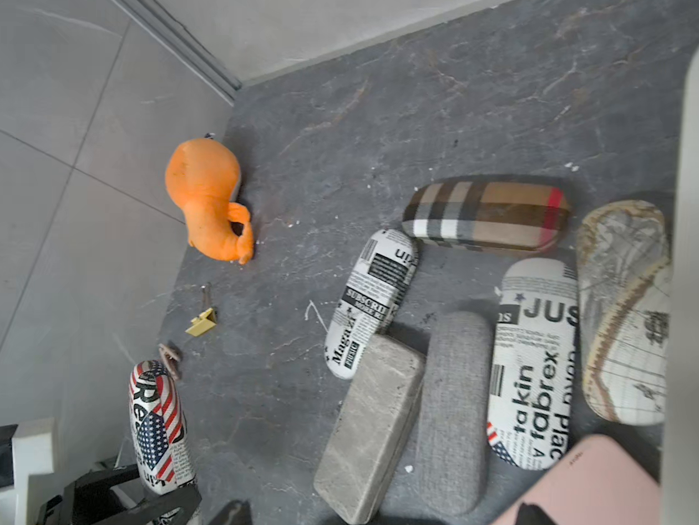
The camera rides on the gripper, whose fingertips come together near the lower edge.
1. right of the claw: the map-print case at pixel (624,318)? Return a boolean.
True
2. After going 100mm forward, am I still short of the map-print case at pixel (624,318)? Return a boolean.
True
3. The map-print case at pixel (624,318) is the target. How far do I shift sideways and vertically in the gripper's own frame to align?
Right: 169mm, down: 38mm
